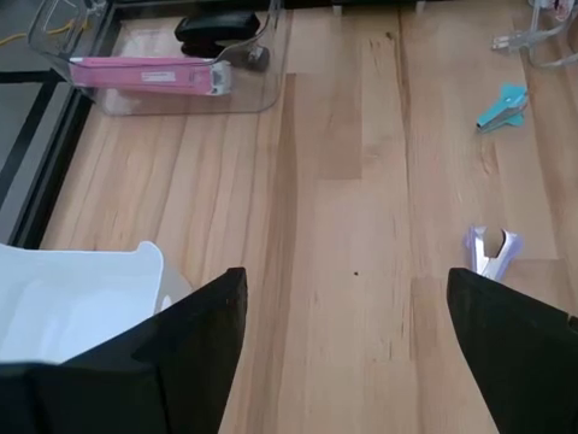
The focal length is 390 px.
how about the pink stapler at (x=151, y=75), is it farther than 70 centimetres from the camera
no
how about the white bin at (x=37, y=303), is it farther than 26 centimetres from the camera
yes
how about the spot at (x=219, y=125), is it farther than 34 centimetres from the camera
yes
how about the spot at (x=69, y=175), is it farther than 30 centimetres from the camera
yes
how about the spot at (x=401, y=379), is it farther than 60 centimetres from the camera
no
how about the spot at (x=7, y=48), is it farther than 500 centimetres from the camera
no
